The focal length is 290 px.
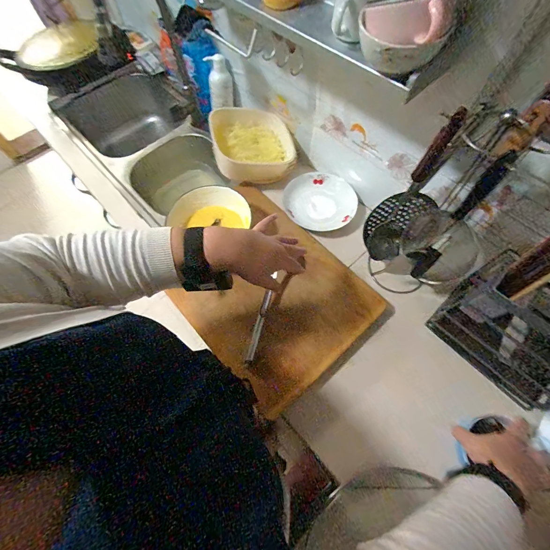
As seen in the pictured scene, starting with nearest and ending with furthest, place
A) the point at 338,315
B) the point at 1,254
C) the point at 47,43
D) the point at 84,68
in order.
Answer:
the point at 1,254, the point at 338,315, the point at 47,43, the point at 84,68

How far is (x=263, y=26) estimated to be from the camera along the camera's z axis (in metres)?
0.490

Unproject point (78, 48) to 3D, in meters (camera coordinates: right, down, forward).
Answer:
(-0.653, -0.754, 0.956)

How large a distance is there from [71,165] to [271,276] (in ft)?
6.627

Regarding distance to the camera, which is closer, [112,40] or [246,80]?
[246,80]

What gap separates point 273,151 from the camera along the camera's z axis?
82.5cm

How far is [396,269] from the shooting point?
0.664m

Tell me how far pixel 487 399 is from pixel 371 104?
0.667 m

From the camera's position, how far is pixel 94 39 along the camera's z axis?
0.931 metres

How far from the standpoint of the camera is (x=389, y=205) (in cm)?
61.8

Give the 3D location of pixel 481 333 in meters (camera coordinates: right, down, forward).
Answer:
(0.385, 0.110, 0.536)

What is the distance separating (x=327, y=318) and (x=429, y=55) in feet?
1.500

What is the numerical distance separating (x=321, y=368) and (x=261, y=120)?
0.687 m

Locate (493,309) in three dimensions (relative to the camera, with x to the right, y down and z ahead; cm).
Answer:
(37.1, 5.9, 48.8)

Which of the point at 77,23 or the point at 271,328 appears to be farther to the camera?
the point at 77,23

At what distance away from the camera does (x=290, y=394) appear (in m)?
0.554

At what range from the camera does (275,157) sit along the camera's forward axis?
0.802m

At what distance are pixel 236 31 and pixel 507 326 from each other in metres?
0.839

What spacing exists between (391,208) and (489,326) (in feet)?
0.949

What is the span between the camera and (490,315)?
0.496 metres

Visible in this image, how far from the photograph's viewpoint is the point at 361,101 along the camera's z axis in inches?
22.98

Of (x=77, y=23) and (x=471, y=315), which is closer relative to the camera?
(x=471, y=315)

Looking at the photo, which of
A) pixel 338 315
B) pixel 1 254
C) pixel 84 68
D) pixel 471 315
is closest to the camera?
pixel 1 254
